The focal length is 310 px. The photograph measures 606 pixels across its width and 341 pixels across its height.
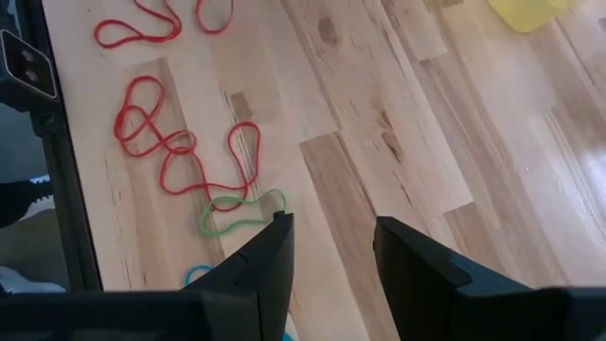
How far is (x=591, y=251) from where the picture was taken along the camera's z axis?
0.882ft

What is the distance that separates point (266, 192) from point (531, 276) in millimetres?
237

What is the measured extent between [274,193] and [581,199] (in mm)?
281

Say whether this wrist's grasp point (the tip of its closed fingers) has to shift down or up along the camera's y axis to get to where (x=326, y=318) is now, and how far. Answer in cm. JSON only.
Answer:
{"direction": "down", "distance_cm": 9.7}

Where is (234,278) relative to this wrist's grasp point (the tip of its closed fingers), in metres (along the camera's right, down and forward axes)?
(-0.026, 0.003, -0.047)

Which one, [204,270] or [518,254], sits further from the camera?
[518,254]

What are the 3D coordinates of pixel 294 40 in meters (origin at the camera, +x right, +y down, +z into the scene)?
(-0.015, -0.127, 0.296)

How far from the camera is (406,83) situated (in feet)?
0.96

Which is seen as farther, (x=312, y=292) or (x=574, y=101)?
(x=574, y=101)

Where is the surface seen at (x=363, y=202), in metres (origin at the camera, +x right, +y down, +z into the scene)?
(0.046, 0.026, 0.264)

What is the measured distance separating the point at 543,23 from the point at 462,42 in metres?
0.08

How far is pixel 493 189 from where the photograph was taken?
0.904 feet

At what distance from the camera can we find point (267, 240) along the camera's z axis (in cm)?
8.2

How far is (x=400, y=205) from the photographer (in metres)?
0.27

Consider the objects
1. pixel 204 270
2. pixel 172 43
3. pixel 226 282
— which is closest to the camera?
pixel 226 282

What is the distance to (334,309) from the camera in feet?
0.80

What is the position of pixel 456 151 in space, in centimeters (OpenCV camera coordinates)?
(13.5, -1.9, 28.2)

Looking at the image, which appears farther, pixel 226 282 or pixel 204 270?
pixel 204 270

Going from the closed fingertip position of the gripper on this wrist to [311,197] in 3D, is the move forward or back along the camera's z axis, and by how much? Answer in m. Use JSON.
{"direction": "forward", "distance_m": 0.153}

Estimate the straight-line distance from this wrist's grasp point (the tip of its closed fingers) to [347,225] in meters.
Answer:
0.15

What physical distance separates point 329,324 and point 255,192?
0.12 metres

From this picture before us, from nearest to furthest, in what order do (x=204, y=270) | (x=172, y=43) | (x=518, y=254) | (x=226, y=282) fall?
(x=226, y=282), (x=204, y=270), (x=518, y=254), (x=172, y=43)

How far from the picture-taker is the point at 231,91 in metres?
0.28

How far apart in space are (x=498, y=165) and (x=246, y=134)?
9.09 inches

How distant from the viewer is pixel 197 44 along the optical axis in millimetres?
287

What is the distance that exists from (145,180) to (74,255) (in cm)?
7.6

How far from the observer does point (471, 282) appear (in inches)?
2.34
